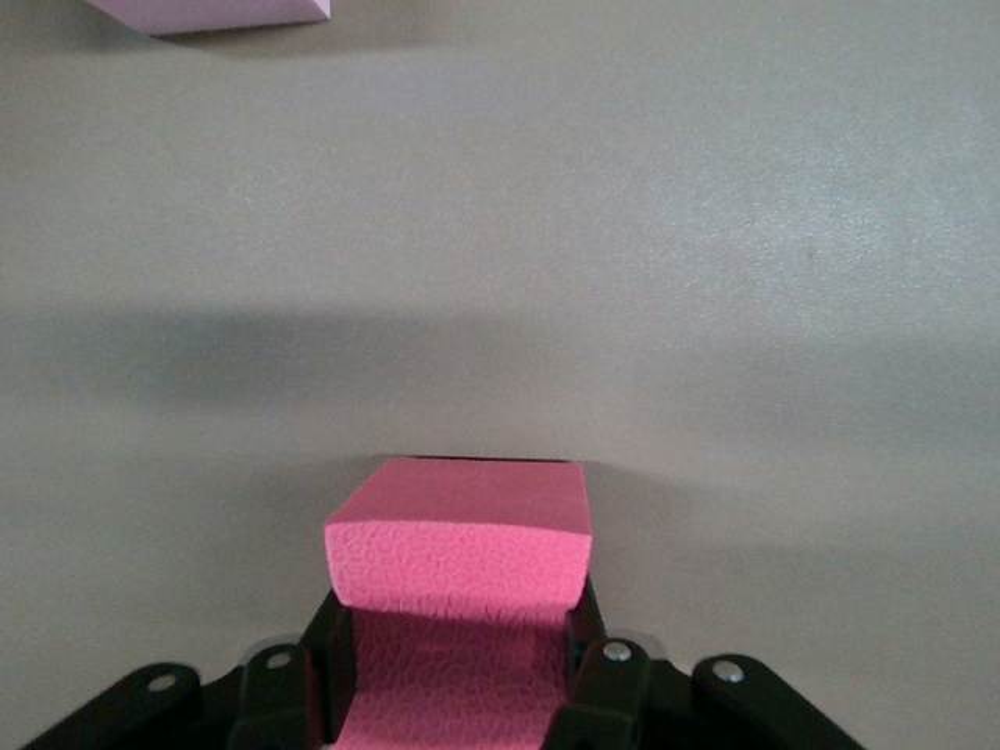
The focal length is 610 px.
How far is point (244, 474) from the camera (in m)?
0.203
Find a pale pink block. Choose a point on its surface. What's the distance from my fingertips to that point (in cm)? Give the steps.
Where the fingertips would meet: at (463, 597), depth: about 16.4 cm
Pale pink block: at (439, 538), depth: about 12.9 cm
Forward = object depth - fingertip depth = 12.9 - 16.4 = -3.5 cm
Right of the fingertips: about -0.3 cm
Down from the fingertips: about -2.6 cm
Straight-line distance = sqrt(forward^2 + right^2 + down^2) = sqrt((-3.5)^2 + (-0.3)^2 + (-2.6)^2) = 4.4 cm
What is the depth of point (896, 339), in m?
0.182
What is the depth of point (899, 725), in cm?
19.9
